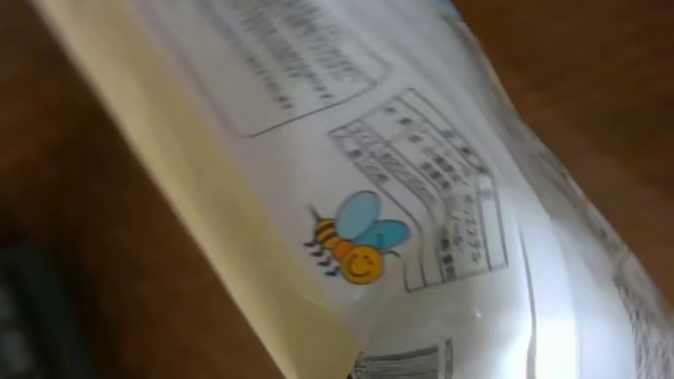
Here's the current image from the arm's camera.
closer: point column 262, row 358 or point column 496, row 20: point column 496, row 20
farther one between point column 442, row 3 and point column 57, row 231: point column 57, row 231
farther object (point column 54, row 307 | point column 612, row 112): point column 54, row 307
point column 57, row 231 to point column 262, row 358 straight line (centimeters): 20
